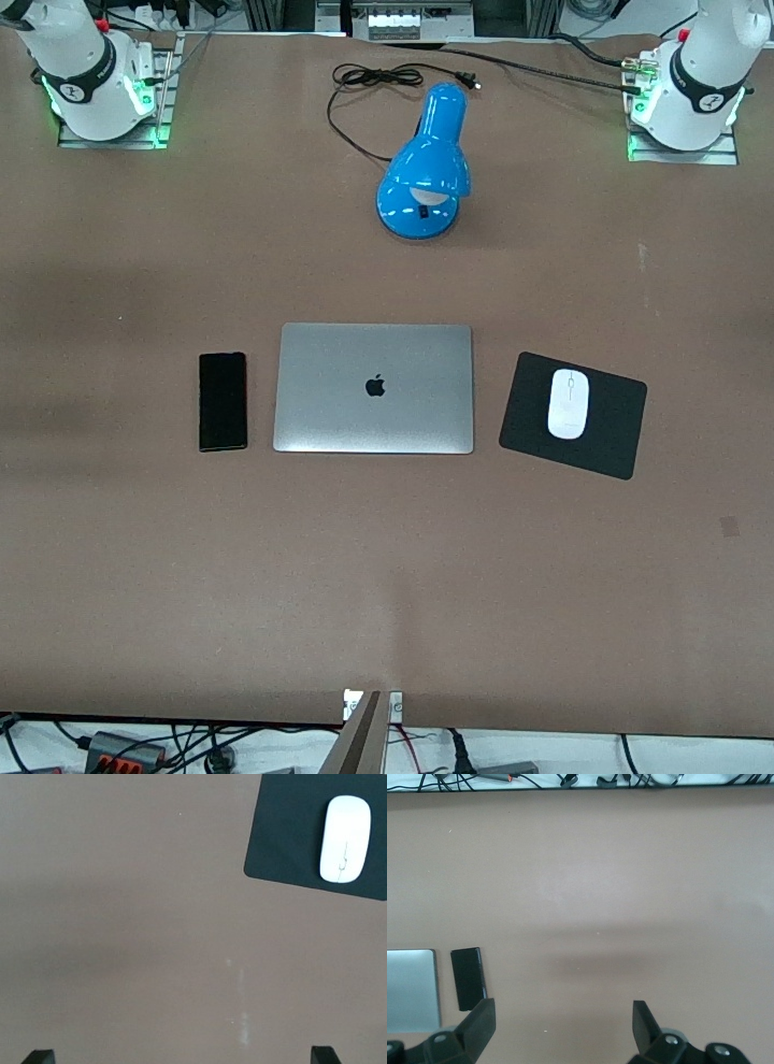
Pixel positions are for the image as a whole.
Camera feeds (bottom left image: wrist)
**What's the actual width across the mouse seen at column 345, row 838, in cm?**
6.1 cm.

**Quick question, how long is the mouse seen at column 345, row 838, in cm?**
11.4 cm.

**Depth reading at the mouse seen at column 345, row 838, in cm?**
55.2 cm.

